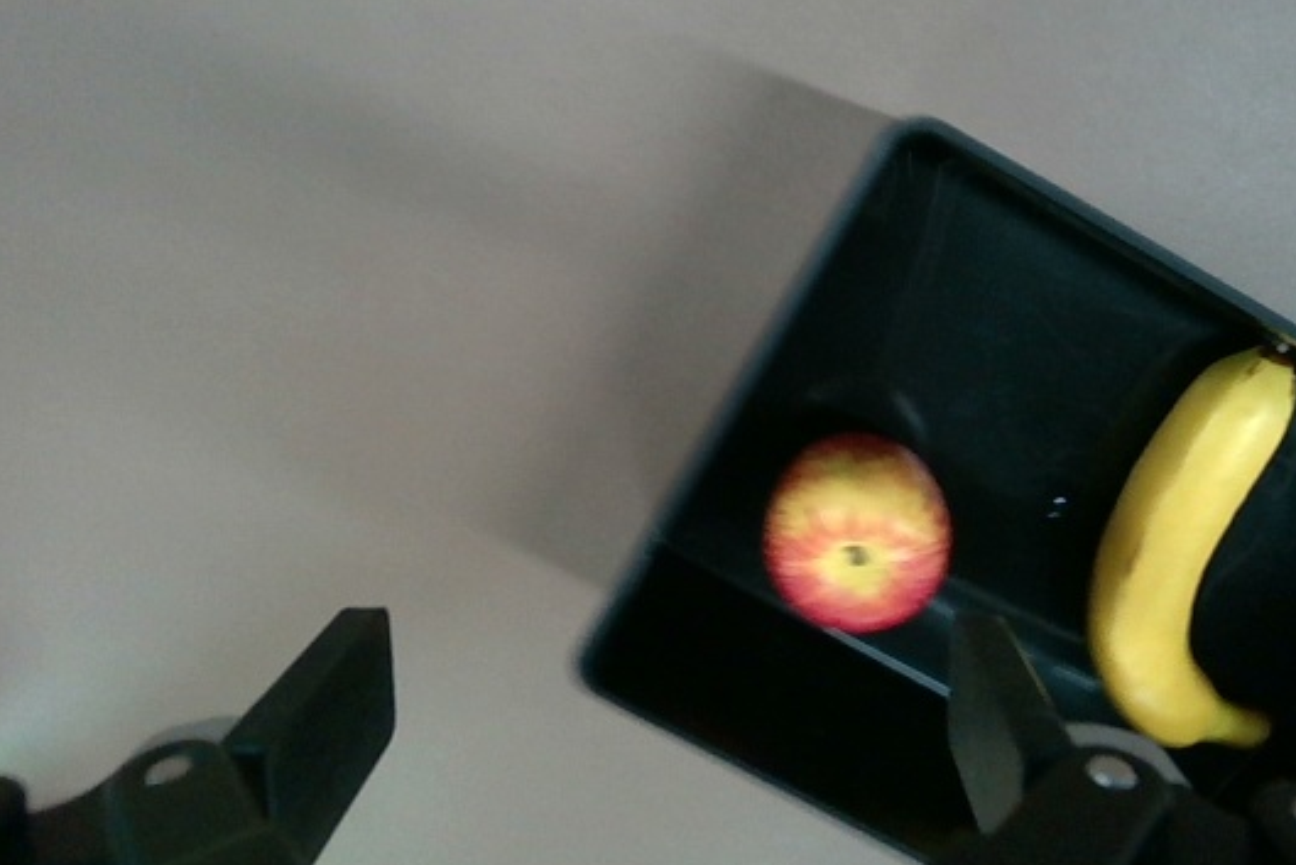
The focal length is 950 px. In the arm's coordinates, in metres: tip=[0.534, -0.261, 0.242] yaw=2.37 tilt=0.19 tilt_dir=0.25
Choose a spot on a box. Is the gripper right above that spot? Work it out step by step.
Box: at (971, 295)
Spot straight below the gripper: (765, 304)
Offset right in the image ≈ 0.086 m
Offset up in the image ≈ 0.006 m
Image right, in the arm's axes = (cos(yaw), sin(yaw)) = (cos(2.37), sin(2.37)) = (-0.717, 0.697)
Image up, in the arm's axes = (-sin(yaw), cos(yaw)) = (-0.697, -0.717)
Move = offset right · image right + offset up · image up = 0.086 · (-0.717, 0.697) + 0.006 · (-0.697, -0.717) = (-0.066, 0.056) m
Target = tip + move = (0.534, -0.261) + (-0.066, 0.056) = (0.468, -0.205) m
Length of the move = √((-0.066)² + 0.056²) = 0.087 m
Lined up (within 0.02 m)? 0.087 ≥ 0.02, so no
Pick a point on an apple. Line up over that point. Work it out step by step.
Apple: at (856, 535)
Spot straight below the gripper: (765, 304)
Offset right in the image ≈ 0.039 m
Offset up in the image ≈ -0.074 m
Image right, in the arm's axes = (cos(yaw), sin(yaw)) = (cos(2.37), sin(2.37)) = (-0.717, 0.697)
Image up, in the arm's axes = (-sin(yaw), cos(yaw)) = (-0.697, -0.717)
Move = offset right · image right + offset up · image up = 0.039 · (-0.717, 0.697) + (-0.074) · (-0.697, -0.717) = (0.024, 0.080) m
Target = tip + move = (0.534, -0.261) + (0.024, 0.080) = (0.558, -0.181) m
Length of the move = √(0.024² + 0.080²) = 0.084 m
Already lined up (within 0.02 m)? 0.084 ≥ 0.02, so no
